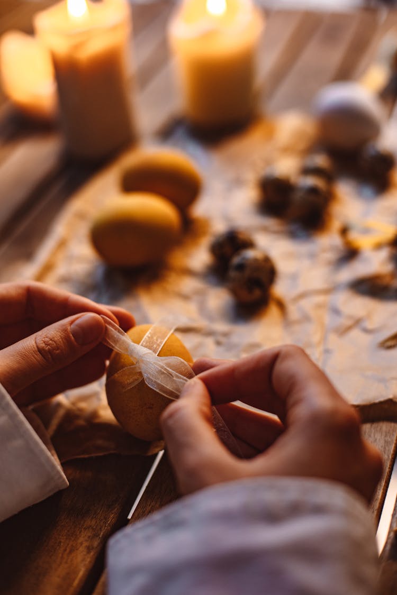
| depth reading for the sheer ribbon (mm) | 403 |
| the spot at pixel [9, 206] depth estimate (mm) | 606 |
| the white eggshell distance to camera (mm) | 612 |
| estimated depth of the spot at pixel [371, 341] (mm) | 471 |
